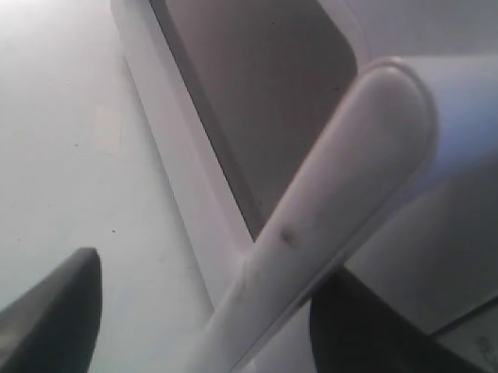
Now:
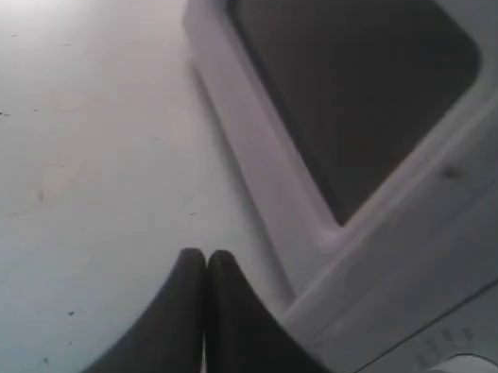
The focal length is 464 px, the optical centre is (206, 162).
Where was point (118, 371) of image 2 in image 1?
on the gripper
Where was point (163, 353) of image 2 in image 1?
on the gripper
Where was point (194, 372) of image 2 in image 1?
on the gripper
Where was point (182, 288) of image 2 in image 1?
on the gripper
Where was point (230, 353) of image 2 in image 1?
on the gripper
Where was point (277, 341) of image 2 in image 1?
on the gripper
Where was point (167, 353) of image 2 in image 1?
on the gripper
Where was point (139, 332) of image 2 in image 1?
on the gripper
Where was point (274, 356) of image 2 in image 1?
on the gripper
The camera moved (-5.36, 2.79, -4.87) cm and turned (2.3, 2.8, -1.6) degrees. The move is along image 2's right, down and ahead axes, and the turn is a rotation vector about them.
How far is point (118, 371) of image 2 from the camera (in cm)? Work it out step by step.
Same point in image 1: it moves with the camera, so can't triangulate
Depth ≈ 6.6 cm
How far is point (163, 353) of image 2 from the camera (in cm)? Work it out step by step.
Same point in image 1: it moves with the camera, so can't triangulate
Depth ≈ 7.2 cm
